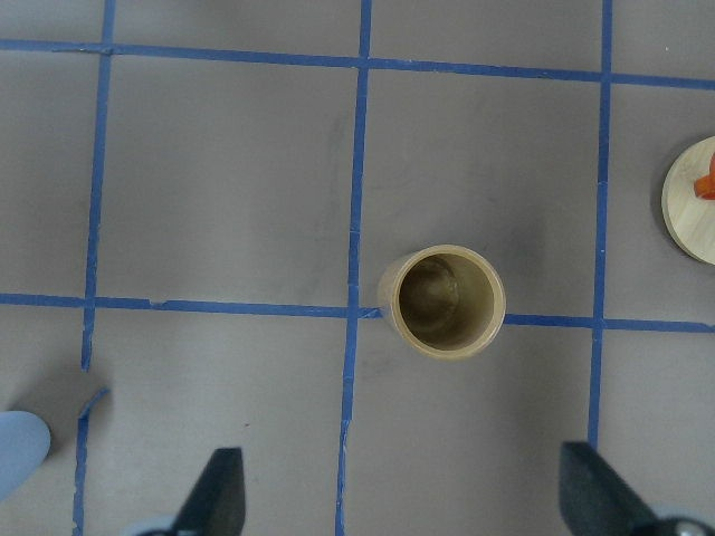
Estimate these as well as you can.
Operator: Between the surface at (609, 147) and the surface at (343, 228), how far is it, in mm?
Robot: The surface at (343, 228) and the surface at (609, 147) are 272 mm apart.
Operator: the depth at the surface at (628, 31), in mm?
Robot: The surface at (628, 31) appears at a camera distance of 507 mm.
Operator: What is the depth value of the surface at (324, 165), in mm?
Robot: Judging by eye, the surface at (324, 165) is 494 mm from the camera.
Operator: camera to the surface at (178, 493) distance pls
[mm]
Robot: The scene depth at the surface at (178, 493) is 486 mm.
Operator: The surface at (609, 147) and the surface at (562, 499): which is further from the camera?
Robot: Comparing how far the surface at (609, 147) and the surface at (562, 499) are from the camera, the farther is the surface at (609, 147).
Operator: Checking: how far is the surface at (343, 228) from my camera right now, in mm?
Robot: The distance between the camera and the surface at (343, 228) comes out to 494 mm.
Operator: Estimate how far from the lens the surface at (270, 256) is. [mm]
Robot: The distance from the camera to the surface at (270, 256) is 491 mm.
